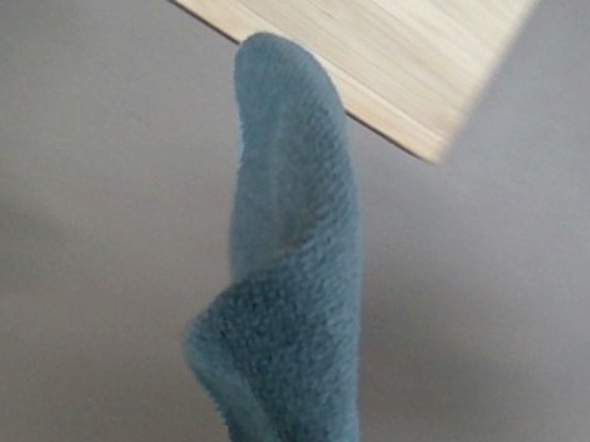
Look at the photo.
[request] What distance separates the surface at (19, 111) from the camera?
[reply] 16 inches
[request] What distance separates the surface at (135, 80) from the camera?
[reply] 17 inches
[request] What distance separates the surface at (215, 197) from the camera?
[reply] 18 inches
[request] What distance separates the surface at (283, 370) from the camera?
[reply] 6 inches
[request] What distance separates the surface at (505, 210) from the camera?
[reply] 21 inches
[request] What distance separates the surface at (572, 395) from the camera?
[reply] 25 inches
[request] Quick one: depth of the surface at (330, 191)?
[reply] 6 inches
